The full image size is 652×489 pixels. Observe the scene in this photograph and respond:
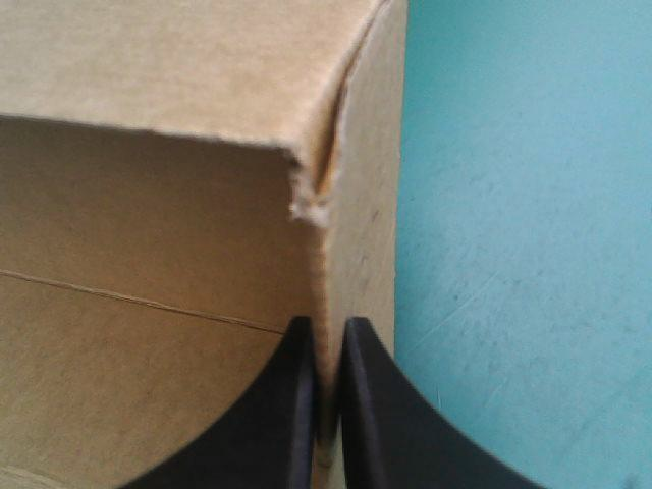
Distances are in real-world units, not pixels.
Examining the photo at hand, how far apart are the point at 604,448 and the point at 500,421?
0.05 meters

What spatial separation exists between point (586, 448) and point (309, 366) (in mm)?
217

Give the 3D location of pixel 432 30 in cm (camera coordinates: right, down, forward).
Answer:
(7.1, -12.6, 33.4)

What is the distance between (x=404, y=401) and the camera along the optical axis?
3.24 inches

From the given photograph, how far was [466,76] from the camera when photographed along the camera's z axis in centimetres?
31.9

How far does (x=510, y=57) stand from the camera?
1.038 feet

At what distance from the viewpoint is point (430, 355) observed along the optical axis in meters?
0.27

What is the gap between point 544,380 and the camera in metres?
0.26

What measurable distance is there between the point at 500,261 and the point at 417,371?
7.6cm

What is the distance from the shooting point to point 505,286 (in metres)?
0.28

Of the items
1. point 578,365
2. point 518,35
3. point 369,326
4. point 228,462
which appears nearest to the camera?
point 228,462

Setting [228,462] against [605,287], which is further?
[605,287]

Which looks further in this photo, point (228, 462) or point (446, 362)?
point (446, 362)

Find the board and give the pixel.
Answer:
(154,204)

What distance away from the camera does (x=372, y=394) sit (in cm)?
8.4

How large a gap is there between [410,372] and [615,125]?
182mm

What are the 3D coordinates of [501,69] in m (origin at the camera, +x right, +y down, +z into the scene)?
(0.110, -0.094, 0.315)

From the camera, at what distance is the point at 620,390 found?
25.1cm
